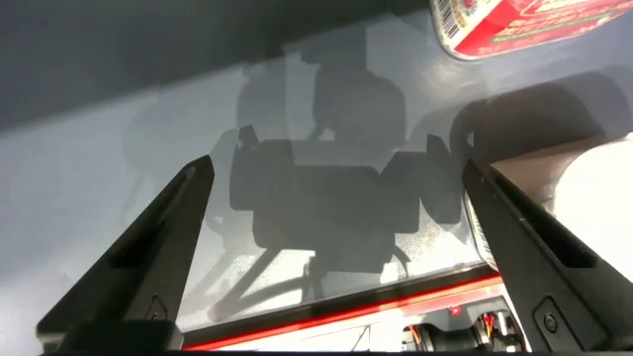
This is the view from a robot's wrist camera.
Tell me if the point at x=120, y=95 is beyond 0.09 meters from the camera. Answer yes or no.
Yes.
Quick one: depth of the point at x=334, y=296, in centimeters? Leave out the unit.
16.9
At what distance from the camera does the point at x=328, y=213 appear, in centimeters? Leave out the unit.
17.1
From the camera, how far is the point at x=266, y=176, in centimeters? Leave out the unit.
17.4
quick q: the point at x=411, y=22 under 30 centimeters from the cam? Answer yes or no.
Yes.
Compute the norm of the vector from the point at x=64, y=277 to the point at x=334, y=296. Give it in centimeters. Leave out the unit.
14.7
